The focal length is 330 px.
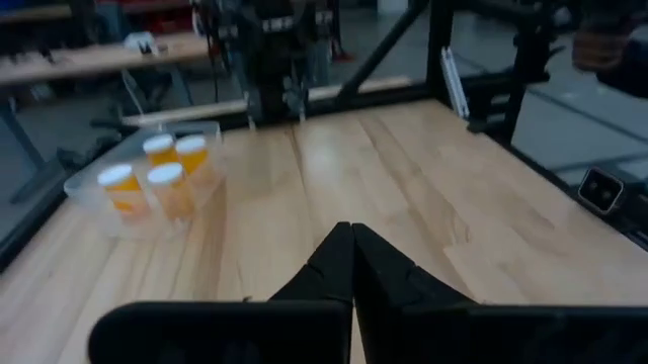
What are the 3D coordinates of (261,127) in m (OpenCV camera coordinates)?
(-0.138, -0.123, 0.701)

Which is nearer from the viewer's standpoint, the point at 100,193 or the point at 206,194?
the point at 100,193

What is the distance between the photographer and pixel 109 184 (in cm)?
42.9

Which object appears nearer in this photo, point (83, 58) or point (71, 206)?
point (71, 206)

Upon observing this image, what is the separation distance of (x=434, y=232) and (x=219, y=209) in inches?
11.62

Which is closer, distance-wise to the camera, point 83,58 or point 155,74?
point 83,58

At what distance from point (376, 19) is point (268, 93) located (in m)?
5.845

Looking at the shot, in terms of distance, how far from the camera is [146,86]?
11.191 ft

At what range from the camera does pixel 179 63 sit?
2.080 m

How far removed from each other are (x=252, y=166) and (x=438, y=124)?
36.4cm

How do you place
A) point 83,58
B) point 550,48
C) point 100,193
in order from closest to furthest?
1. point 100,193
2. point 550,48
3. point 83,58

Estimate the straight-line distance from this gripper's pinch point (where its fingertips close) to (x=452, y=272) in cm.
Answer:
27.3

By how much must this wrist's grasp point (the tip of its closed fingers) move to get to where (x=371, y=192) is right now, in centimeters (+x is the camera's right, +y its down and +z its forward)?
(5.4, -0.8, 36.2)

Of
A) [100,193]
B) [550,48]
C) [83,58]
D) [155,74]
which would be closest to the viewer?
[100,193]

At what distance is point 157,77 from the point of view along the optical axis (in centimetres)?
343.0

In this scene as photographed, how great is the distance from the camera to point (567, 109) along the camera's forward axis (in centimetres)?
266.4

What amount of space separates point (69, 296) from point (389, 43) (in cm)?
66.4

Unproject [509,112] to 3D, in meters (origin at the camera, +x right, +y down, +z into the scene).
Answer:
(0.443, -0.175, 0.786)

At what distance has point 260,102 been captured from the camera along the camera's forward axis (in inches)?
26.83

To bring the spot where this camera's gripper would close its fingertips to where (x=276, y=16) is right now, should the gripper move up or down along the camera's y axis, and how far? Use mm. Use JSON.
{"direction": "up", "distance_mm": 268}

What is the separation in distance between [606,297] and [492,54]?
12.809ft

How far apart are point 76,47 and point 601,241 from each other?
353.4cm

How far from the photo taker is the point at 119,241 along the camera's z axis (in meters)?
0.428

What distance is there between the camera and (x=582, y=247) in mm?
355

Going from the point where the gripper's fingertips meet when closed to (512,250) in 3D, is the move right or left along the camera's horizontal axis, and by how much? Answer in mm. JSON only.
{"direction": "right", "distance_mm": 197}

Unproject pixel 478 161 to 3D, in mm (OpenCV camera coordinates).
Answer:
(240, -38, 516)

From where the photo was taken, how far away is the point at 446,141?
0.580 metres
